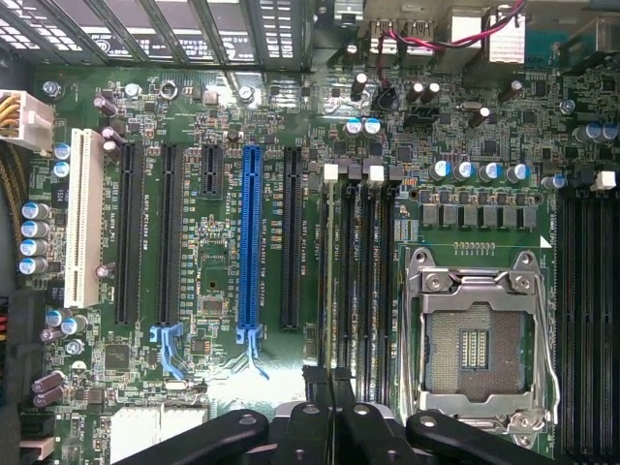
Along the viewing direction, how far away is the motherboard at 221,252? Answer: About 19.7 cm.
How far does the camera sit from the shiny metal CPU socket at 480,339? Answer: About 19.6 cm.
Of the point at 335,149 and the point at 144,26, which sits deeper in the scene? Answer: The point at 335,149.
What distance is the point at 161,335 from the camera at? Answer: About 18.4 cm.
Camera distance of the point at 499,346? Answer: About 19.7 cm.
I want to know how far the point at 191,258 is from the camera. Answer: About 19.7 cm.
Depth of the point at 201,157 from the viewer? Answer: About 19.7 cm.
